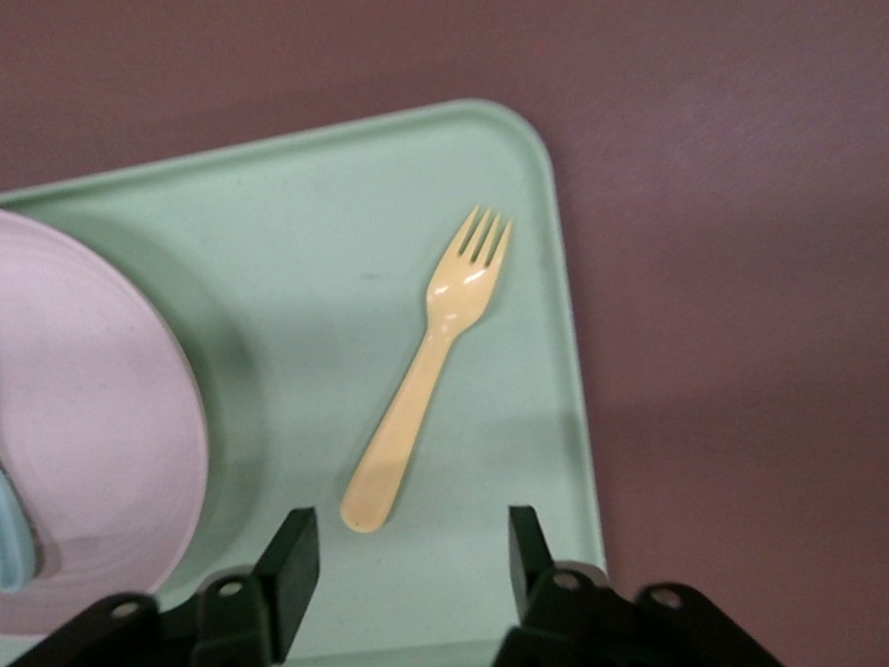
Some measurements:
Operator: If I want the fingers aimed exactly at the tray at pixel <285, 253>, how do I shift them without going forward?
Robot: left: 5.9 centimeters, up: 8.7 centimeters
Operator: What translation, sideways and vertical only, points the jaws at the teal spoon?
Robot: left: 19.2 centimeters, down: 5.9 centimeters
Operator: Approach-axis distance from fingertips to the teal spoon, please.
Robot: roughly 8.9 centimeters
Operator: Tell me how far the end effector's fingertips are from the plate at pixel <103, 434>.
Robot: roughly 17.5 centimeters
